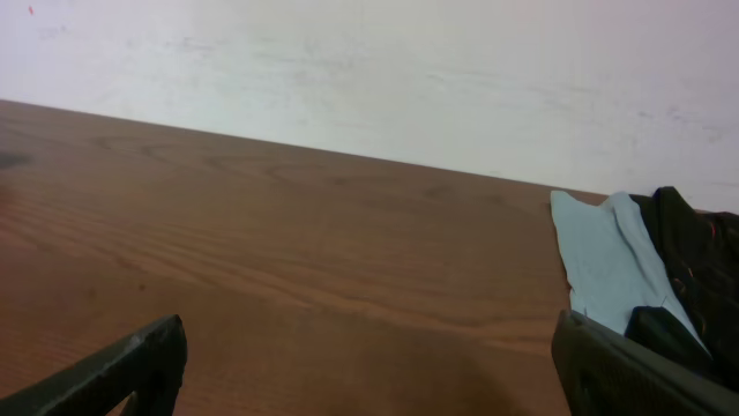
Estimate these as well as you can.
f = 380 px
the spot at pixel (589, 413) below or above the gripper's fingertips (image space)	below
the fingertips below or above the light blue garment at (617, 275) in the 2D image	below
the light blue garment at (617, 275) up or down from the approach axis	down
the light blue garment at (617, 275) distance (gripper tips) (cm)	41.2
